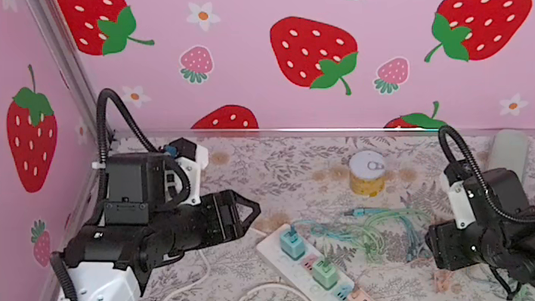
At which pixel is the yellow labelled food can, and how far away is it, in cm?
(366, 169), 110.5 cm
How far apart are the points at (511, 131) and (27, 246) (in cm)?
98.8
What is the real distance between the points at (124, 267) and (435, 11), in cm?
77.1
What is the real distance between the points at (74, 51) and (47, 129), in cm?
16.8
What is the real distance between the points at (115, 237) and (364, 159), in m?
0.625
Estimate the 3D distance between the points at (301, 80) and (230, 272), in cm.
43.0
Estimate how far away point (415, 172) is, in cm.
117.5
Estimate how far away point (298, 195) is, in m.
1.139
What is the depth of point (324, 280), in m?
0.937
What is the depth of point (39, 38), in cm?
103.5
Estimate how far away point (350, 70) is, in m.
1.161
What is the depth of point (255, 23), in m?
1.076
